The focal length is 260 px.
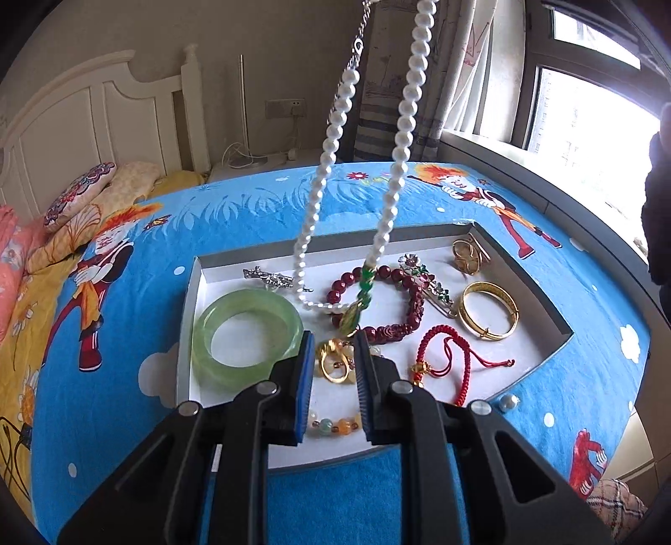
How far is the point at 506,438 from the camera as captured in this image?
2.02 inches

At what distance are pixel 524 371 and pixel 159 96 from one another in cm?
124.9

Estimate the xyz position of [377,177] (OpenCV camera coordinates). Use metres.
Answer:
(0.073, -0.170, 0.421)

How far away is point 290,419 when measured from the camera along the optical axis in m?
0.070

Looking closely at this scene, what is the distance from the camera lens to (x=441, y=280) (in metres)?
0.230

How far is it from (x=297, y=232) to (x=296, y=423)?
0.236 meters

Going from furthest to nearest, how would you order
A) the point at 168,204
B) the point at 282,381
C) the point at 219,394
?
the point at 168,204, the point at 219,394, the point at 282,381

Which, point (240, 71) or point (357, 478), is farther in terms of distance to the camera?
point (240, 71)

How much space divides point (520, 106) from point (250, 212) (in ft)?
3.432

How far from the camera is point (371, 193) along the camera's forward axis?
14.61 inches

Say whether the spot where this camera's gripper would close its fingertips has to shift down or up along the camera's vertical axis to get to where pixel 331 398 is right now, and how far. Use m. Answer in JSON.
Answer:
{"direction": "down", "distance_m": 0.041}

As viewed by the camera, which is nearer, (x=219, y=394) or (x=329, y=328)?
(x=219, y=394)

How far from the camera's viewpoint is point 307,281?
0.223 meters

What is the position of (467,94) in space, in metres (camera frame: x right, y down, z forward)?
(0.408, -0.559, 0.574)

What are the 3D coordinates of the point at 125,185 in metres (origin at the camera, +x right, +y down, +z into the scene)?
(-0.731, -0.314, 0.639)

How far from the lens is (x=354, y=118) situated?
1023mm

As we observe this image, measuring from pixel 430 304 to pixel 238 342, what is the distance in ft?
0.514

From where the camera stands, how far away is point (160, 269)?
0.231 meters

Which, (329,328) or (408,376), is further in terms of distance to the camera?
(329,328)

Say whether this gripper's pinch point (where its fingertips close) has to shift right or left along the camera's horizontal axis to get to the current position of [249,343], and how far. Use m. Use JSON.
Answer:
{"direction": "left", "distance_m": 0.061}

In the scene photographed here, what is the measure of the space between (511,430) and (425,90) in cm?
88.3

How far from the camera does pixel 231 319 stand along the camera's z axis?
0.188 m

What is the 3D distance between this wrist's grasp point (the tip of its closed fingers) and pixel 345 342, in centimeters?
4.4

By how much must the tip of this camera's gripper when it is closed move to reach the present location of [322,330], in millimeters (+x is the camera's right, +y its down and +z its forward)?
(-9, 5, 55)

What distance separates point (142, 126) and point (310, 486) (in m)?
1.210

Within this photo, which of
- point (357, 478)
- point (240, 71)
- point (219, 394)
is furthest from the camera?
point (240, 71)

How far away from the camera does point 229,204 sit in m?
0.338
